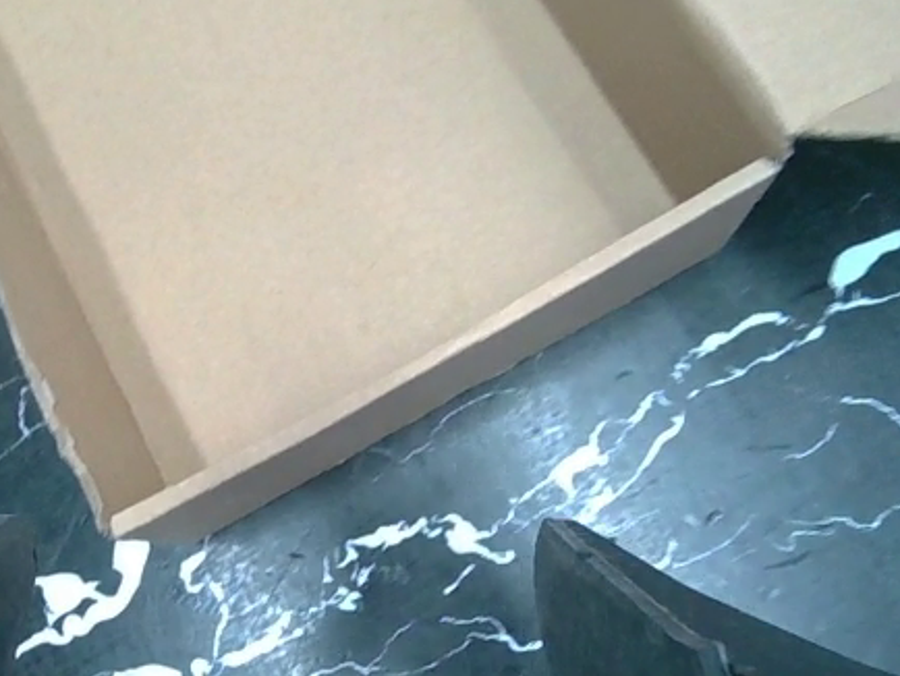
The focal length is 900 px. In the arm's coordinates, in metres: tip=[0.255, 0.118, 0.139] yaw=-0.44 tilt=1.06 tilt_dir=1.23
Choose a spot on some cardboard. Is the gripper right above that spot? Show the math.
Cardboard: pixel (339, 152)
Going straight down, the gripper lands at: (370, 563)
Offset right in the picture ≈ -0.007 m
Offset up in the picture ≈ 0.130 m
Picture right, in the arm's axes = (cos(yaw), sin(yaw)) = (cos(-0.44), sin(-0.44)) = (0.905, -0.426)
Picture up, in the arm's axes = (-sin(yaw), cos(yaw)) = (0.426, 0.905)
Move = offset right × picture right + offset up × picture up = -0.007 × (0.905, -0.426) + 0.130 × (0.426, 0.905) = (0.049, 0.121) m
Goal = tip + move = (0.255, 0.118) + (0.049, 0.121) = (0.304, 0.239) m
Length of the move = √(0.049² + 0.121²) = 0.131 m
Lined up (within 0.02 m)? 0.131 ≥ 0.02, so no
